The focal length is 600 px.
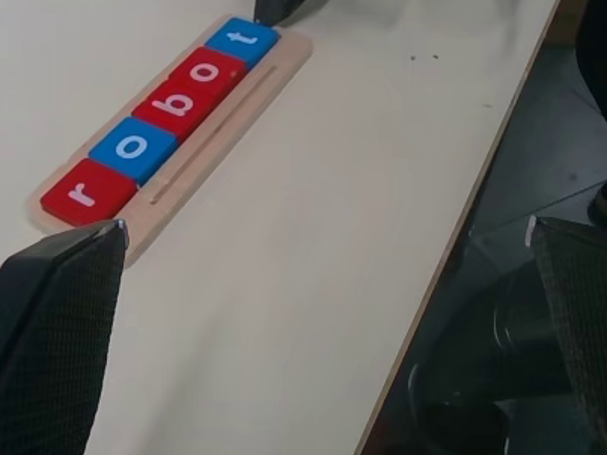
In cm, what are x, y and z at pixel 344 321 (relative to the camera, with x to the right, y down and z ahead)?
(1.6, 3.7, 24.4)

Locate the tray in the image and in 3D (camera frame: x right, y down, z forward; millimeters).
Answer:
[195,160], at (-52, -33, 286)

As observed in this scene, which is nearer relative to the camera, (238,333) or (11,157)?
(238,333)

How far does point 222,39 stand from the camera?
33.6 centimetres

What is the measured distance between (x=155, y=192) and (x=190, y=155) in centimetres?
2.6

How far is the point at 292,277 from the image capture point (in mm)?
255

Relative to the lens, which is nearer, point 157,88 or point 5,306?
point 5,306

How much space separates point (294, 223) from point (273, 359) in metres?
0.065

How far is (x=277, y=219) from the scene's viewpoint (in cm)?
27.3

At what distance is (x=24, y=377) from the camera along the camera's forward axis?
6.5 centimetres

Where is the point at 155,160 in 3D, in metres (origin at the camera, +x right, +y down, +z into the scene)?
(-0.069, -0.032, 0.278)

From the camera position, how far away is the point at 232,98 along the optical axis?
0.313m

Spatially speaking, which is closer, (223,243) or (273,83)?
(223,243)

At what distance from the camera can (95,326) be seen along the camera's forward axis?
88mm

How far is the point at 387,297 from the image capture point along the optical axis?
0.250 meters

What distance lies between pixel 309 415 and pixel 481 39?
0.784 feet

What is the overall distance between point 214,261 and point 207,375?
0.050 metres

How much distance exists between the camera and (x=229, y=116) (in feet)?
0.998
